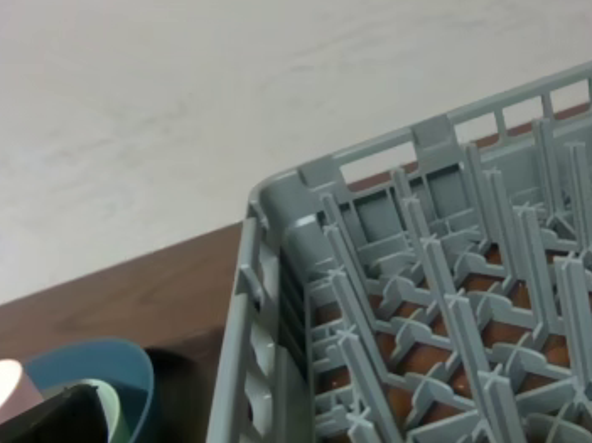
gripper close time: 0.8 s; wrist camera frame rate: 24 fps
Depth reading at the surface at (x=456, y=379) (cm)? 30.9 cm
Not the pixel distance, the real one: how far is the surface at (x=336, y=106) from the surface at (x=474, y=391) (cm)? 37.8 cm
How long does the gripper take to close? 0.8 s
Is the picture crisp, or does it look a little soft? It looks a little soft and grainy, with fine details slightly blurred.
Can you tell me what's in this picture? A grey plastic rack with upright prongs sits on a brown wooden surface, with a blue rounded item holding or overlapping pale pink and green ones at the lower left, against a pale backdrop.
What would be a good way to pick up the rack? Grip it by its outer rim and keep it level.
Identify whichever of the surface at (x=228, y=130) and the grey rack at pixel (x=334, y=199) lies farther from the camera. the surface at (x=228, y=130)
